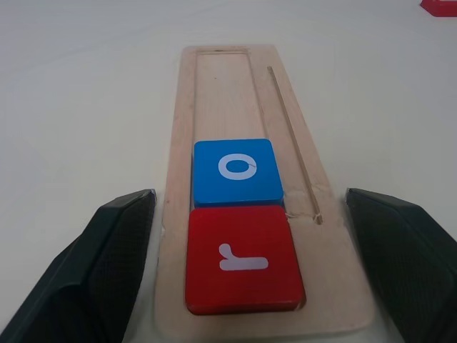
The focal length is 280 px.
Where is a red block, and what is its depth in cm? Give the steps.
Location: (243, 269)
Opposite edges: (187, 261), (295, 257)
Size in pixels = √((295 - 187)² + (261 - 257)²) = 108 px
Physical size ≈ 3.0 cm
Distance from the camera = focal length · physical size / size in pixels = 280 · 3.0 / 108 = 7.8 cm
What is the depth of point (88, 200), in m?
0.109
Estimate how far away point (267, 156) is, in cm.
10.3
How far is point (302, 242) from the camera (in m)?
0.087
